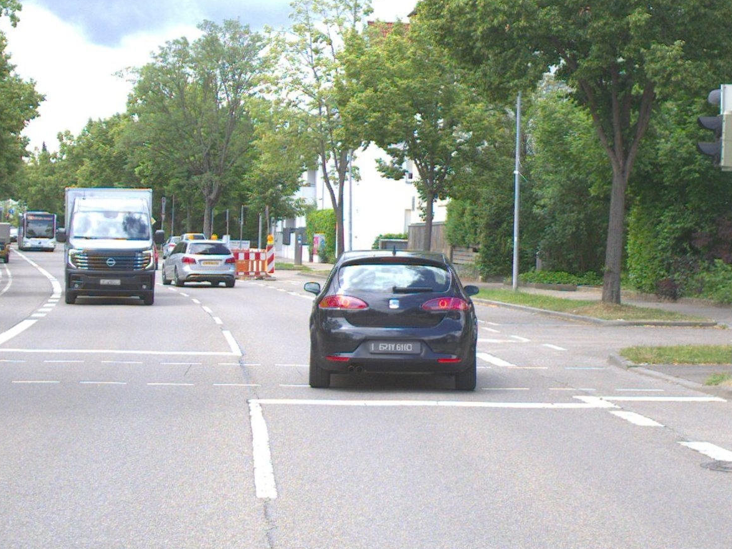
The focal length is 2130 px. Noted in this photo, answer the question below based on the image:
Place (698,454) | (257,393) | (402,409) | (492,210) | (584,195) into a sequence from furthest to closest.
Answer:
(492,210) > (584,195) > (257,393) > (402,409) > (698,454)

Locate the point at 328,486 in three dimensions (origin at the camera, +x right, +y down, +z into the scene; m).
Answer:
(-0.24, 1.33, 13.41)

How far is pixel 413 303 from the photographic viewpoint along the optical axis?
20979 mm

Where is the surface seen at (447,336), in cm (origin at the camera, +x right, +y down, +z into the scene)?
(80, 61, 2098)

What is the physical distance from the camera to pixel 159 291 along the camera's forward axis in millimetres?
48266

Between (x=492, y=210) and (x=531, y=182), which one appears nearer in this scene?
(x=531, y=182)

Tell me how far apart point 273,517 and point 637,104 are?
110 ft

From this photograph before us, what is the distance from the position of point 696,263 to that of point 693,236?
670 mm

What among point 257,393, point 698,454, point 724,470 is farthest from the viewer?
point 257,393

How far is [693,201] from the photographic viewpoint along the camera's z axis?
5184 centimetres

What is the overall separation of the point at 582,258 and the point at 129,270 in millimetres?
23099

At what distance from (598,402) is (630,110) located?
79.1 feet

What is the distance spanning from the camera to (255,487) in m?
13.3

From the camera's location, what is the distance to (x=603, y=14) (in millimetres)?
42674

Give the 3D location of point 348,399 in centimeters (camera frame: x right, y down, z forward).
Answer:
(-17, 121, 2093)

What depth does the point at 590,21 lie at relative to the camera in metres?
42.6

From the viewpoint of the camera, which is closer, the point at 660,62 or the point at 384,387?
the point at 384,387

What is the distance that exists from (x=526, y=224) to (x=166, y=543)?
6453 cm

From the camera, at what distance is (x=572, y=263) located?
67355mm

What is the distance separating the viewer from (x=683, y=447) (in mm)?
16746

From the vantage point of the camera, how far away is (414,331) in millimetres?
20908

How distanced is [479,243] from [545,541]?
2623 inches

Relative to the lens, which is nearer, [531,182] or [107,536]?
[107,536]
